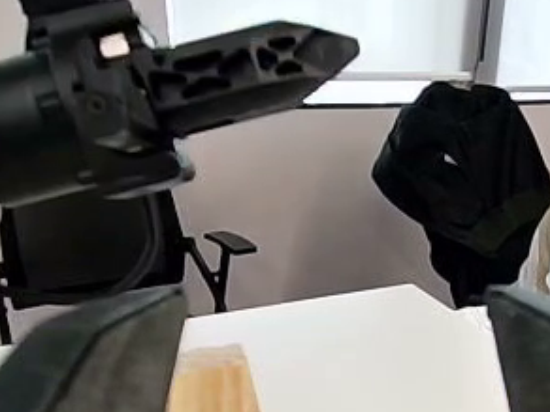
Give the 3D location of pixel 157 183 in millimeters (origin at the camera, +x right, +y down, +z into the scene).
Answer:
(-43, -8, 216)

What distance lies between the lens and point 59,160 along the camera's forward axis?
0.682 feet

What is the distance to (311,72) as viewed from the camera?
0.21m

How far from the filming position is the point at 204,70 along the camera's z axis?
0.683 ft

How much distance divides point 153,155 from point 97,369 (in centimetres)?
14.8

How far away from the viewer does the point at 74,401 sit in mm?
65

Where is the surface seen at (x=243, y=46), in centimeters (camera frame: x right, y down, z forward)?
(-1.0, -5.4, 20.7)

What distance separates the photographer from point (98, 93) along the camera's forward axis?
0.20 metres

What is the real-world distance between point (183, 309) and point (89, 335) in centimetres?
2.7

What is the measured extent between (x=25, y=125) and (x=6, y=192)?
0.089ft

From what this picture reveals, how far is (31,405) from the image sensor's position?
62 millimetres

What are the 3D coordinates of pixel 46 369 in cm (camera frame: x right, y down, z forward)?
(-2.7, 1.9, 6.7)

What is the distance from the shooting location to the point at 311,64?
21.0 cm

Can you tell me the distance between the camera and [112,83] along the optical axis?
203 mm

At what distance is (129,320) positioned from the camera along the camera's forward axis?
7.9cm
